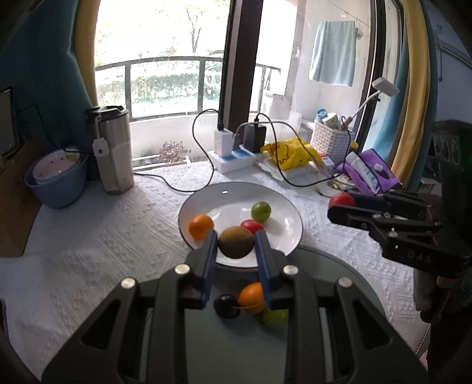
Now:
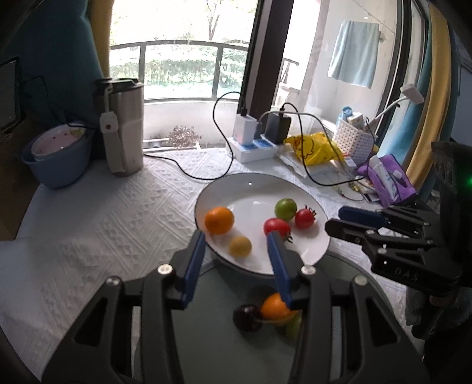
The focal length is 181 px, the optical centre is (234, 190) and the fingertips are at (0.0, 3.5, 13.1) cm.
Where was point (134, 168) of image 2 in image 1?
[126, 186]
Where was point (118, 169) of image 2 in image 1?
[111, 188]
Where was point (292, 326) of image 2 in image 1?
[267, 313]
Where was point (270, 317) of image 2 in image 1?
[246, 304]
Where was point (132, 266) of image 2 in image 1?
[129, 269]
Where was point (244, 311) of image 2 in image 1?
[222, 299]
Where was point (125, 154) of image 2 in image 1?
[117, 175]
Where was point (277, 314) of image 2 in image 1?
[252, 301]
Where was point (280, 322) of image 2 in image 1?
[255, 308]
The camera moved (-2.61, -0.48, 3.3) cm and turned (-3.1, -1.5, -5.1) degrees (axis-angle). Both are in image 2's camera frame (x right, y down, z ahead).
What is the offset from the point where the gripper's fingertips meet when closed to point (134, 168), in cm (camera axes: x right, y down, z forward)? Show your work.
In image 1: (126, 186)
Lens distortion: too large to triangulate
Estimated depth ≈ 28.0 cm
Right of the camera ≈ -17.5 cm
Down from the camera ≈ -3.9 cm
From the fingertips = (right, down, depth) − fingertips = (-17.5, -3.9, 28.0) − (0.0, 3.5, 13.1) = (-17.5, -7.4, 14.9) cm
Between the fingers? no
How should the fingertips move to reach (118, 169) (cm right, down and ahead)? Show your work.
In image 1: (111, 188)
Lens distortion: too large to triangulate
Estimated depth ≈ 24.4 cm
Right of the camera ≈ -18.5 cm
Down from the camera ≈ -3.3 cm
From the fingertips = (right, down, depth) − fingertips = (-18.5, -3.3, 24.4) − (0.0, 3.5, 13.1) = (-18.5, -6.8, 11.3) cm
Between the fingers? no
